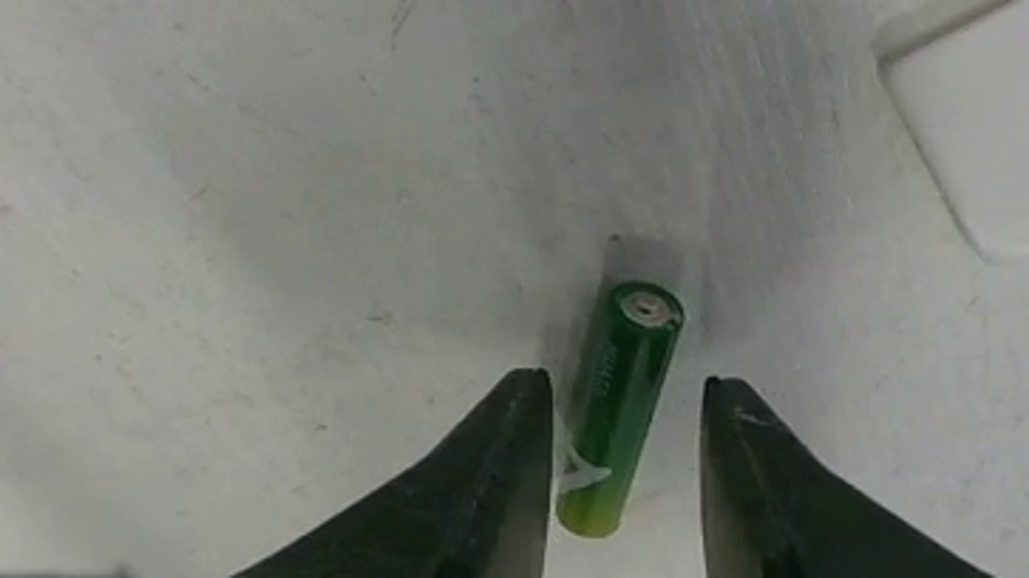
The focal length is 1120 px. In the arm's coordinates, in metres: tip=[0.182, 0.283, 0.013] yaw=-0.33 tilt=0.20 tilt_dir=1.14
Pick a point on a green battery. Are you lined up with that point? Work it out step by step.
Green battery: at (639, 318)
Spot straight below the gripper: (621, 395)
Error right in the image ≈ 0.002 m
Error up in the image ≈ 0.012 m
Image right, in the arm's axes = (cos(yaw), sin(yaw)) = (cos(-0.33), sin(-0.33)) = (0.946, -0.324)
Image up, in the arm's axes = (-sin(yaw), cos(yaw)) = (0.324, 0.946)
Move = error right * image right + error up * image up = 0.002 * (0.946, -0.324) + 0.012 * (0.324, 0.946) = (0.006, 0.011) m
Target = tip + move = (0.182, 0.283) + (0.006, 0.011) = (0.188, 0.294) m
Length of the move = sqrt(0.006^2 + 0.011^2) = 0.013 m
Lined up (within 0.02 m)? 0.013 < 0.02, so yes
